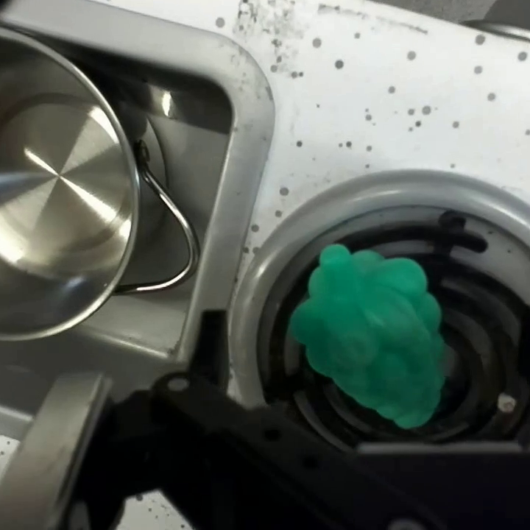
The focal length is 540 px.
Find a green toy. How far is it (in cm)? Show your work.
Location: (366, 321)
Edges: (348, 395), (412, 259)
Size in pixels = √((412 − 348)² + (395 − 259)²) = 150 px
Physical size ≈ 4.6 cm
Distance = focal length × physical size / size in pixels = 540 × 4.6 / 150 = 16.6 cm
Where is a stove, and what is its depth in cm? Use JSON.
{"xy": [434, 218], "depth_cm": 18.8}
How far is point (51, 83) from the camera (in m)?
0.254
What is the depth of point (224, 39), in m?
0.185
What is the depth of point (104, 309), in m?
0.287
